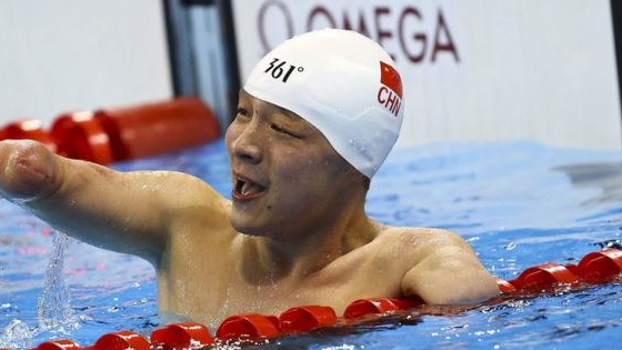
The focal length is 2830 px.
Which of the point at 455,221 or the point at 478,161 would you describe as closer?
the point at 455,221

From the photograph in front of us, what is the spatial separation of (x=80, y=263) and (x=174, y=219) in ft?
14.1

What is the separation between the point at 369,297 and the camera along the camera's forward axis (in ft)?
21.6

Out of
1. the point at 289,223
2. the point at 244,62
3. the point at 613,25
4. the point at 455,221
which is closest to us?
the point at 289,223

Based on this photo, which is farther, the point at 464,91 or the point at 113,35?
the point at 113,35

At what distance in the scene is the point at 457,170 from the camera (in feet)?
47.2

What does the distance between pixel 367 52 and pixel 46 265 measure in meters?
4.59

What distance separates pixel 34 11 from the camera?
2185cm

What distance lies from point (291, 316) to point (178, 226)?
74 cm

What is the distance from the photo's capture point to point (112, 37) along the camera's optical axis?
2157cm

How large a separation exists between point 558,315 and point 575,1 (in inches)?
318

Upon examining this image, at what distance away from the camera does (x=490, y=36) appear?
15612 millimetres

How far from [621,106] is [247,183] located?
8062mm

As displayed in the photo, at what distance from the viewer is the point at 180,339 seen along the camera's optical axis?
20.5 feet

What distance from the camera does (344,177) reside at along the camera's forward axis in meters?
6.58

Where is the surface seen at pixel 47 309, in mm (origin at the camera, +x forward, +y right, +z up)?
(8171, -761, -388)

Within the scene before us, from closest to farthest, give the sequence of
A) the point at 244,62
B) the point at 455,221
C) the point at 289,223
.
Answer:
the point at 289,223, the point at 455,221, the point at 244,62

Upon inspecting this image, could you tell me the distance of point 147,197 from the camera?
6926 millimetres

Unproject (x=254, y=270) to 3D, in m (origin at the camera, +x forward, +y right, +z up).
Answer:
(6.81, -0.13, -0.23)

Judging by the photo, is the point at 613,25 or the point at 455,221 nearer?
the point at 455,221

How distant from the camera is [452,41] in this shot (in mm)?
16034

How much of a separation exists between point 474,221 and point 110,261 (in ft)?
4.74

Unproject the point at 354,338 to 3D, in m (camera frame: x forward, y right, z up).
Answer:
(6.12, 0.09, -0.35)
